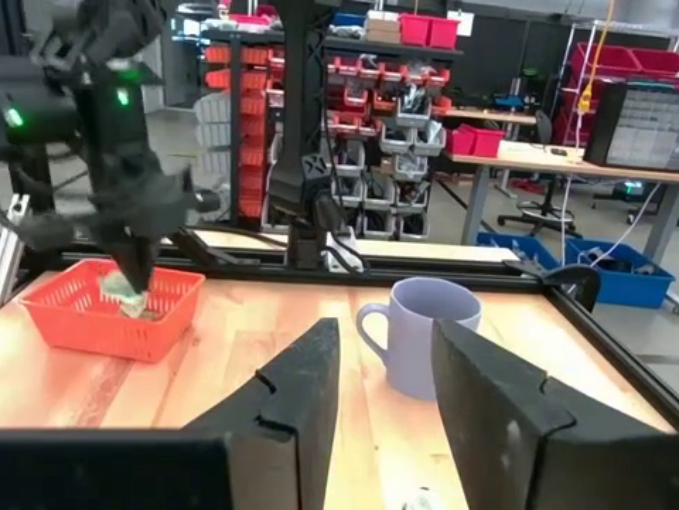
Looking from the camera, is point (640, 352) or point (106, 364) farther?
point (640, 352)

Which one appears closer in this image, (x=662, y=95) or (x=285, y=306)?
(x=285, y=306)

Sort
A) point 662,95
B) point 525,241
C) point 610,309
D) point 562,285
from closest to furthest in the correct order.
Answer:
1. point 562,285
2. point 662,95
3. point 610,309
4. point 525,241

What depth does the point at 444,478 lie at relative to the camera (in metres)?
0.367

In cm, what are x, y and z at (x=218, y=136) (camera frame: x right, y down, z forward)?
(-66.8, -65.3, 253.5)

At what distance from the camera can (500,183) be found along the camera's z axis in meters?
4.312

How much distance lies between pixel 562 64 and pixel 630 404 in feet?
15.901

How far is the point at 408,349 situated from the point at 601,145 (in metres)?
2.284

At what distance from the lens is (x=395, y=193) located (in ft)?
7.445

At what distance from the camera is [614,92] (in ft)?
7.091

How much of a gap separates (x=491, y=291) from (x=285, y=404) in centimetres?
66.0

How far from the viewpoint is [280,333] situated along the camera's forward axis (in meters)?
0.535

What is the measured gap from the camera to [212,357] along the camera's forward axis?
0.482 meters

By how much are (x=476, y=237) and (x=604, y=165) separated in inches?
30.21

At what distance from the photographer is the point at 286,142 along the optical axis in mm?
587

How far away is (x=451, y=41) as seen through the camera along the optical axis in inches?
80.10

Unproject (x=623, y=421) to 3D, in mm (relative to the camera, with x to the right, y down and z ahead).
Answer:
(38, 22, 61)
